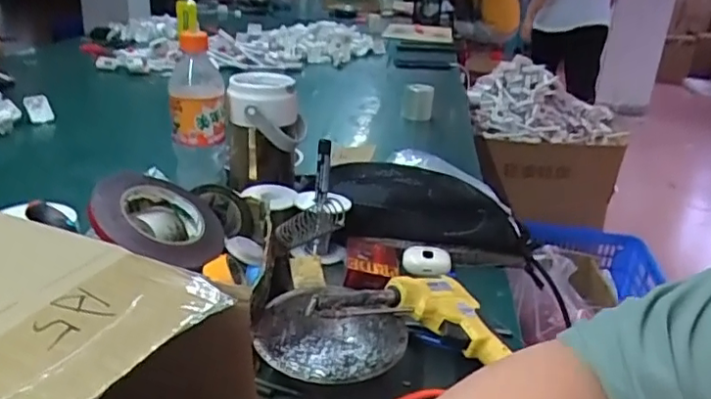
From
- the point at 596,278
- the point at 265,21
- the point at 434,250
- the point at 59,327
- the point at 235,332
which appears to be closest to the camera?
the point at 59,327

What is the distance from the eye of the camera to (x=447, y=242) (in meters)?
0.709

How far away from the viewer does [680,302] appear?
11.19 inches

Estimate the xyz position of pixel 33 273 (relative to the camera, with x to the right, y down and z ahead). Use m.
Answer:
(-0.171, 0.039, 0.318)

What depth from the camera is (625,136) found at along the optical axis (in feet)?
5.688

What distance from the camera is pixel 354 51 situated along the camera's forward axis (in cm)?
168.7

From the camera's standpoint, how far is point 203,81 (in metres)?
0.661

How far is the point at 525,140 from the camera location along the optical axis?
1696mm

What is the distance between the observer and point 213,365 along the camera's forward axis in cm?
36.7

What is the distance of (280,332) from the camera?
0.533m

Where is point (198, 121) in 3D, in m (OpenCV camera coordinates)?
(-0.173, -0.086, 0.657)

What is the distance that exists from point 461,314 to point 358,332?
0.312 feet

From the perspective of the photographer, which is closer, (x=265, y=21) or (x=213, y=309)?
(x=213, y=309)

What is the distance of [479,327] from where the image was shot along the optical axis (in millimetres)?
516

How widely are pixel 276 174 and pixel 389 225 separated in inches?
6.52

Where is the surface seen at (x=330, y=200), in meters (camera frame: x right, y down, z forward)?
(-0.028, 0.002, 0.673)

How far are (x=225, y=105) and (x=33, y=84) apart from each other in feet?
2.990

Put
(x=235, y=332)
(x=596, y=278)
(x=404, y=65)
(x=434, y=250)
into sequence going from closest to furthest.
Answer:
(x=235, y=332) < (x=434, y=250) < (x=596, y=278) < (x=404, y=65)

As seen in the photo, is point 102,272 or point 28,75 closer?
point 102,272

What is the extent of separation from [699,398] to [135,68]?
1.389m

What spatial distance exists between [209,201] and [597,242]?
1469mm

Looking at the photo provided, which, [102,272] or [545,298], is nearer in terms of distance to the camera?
[102,272]

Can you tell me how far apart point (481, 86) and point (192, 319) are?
1.624 m
